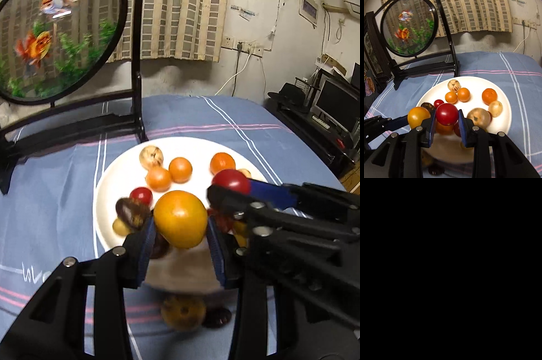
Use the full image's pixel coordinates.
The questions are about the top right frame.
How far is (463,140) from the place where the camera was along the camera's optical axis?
7.3 centimetres

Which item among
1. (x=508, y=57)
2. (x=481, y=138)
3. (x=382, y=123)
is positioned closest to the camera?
(x=481, y=138)

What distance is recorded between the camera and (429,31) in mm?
264

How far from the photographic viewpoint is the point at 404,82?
1.404 ft

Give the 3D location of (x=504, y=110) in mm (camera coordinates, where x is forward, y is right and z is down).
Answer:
(183, 127, 53)

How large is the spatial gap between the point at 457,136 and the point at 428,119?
12.1cm

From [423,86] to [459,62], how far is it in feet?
0.69

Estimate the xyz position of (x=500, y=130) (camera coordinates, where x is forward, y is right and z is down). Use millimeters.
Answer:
(154, 106, 89)

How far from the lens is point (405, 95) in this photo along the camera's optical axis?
0.34 m

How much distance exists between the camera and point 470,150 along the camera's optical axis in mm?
147

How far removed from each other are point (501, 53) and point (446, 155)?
1.617 feet

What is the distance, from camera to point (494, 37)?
0.72 meters

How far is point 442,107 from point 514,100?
0.705 feet

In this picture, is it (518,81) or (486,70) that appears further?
(486,70)

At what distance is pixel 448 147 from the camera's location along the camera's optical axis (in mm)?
164

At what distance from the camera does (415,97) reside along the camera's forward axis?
11.98 inches

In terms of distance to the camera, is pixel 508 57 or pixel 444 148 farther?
pixel 508 57
